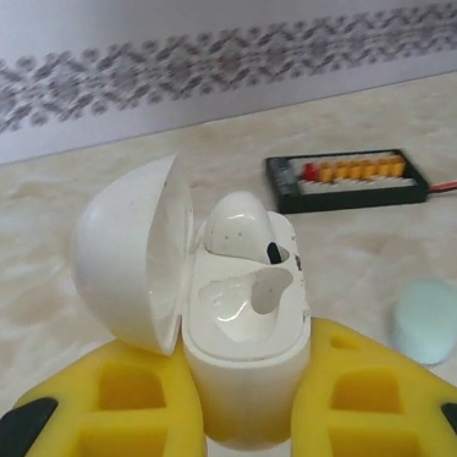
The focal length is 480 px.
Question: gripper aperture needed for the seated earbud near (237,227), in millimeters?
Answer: around 12 mm

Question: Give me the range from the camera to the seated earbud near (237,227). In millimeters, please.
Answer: around 89 mm

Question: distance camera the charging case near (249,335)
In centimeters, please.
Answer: around 7.4 cm

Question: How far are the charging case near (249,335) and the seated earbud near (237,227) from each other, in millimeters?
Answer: around 21 mm

